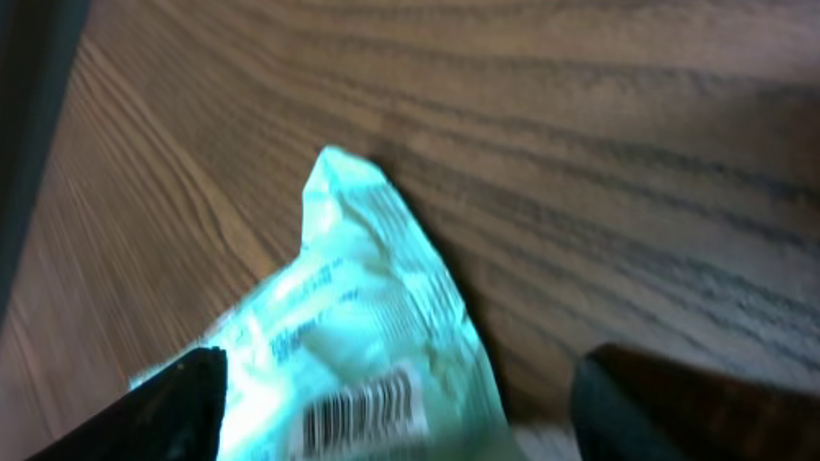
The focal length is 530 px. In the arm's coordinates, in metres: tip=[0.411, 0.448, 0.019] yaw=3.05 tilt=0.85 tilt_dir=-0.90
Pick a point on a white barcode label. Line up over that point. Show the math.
White barcode label: pixel (364, 420)
Where the gripper would land: (404, 377)
Offset right in the image ≈ -0.007 m
Offset up in the image ≈ -0.008 m
Image right, in the arm's axes = (cos(yaw), sin(yaw)) = (cos(3.05), sin(3.05)) = (-0.996, 0.091)
Image up, in the arm's axes = (-sin(yaw), cos(yaw)) = (-0.091, -0.996)
Move = offset right * image right + offset up * image up = -0.007 * (-0.996, 0.091) + (-0.008) * (-0.091, -0.996) = (0.008, 0.007) m
Goal = tip + move = (0.411, 0.448) + (0.008, 0.007) = (0.419, 0.455) m
Distance to move = sqrt(0.008^2 + 0.007^2) = 0.011 m
Lined up before moving (within 0.02 m)? 0.011 < 0.02, so yes
